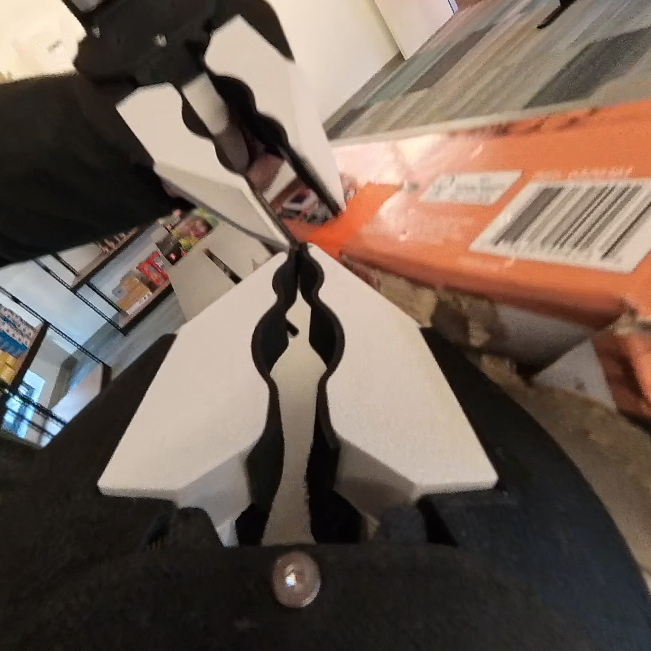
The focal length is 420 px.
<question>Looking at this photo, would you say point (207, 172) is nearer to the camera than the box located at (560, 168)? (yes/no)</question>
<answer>no</answer>
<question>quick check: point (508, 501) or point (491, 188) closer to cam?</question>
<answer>point (508, 501)</answer>
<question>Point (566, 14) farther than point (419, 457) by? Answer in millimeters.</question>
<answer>2751</answer>
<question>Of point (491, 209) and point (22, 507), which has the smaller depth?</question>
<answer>point (22, 507)</answer>
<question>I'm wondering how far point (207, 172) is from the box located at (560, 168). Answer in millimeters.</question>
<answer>110</answer>
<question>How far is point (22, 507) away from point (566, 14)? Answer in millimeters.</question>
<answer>3934</answer>
